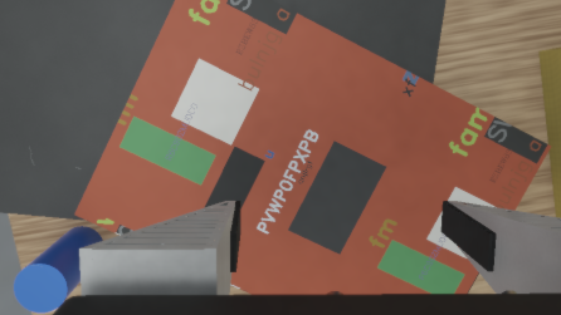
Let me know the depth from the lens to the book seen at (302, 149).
0.218 m.
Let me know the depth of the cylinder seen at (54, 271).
0.186 m.
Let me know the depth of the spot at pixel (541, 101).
0.236 m.
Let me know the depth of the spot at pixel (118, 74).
0.223 m.
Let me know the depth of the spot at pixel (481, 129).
0.221 m.
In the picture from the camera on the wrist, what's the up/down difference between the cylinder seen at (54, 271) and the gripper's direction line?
Down: 0.039 m.
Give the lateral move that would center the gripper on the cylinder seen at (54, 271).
Left: 0.128 m.
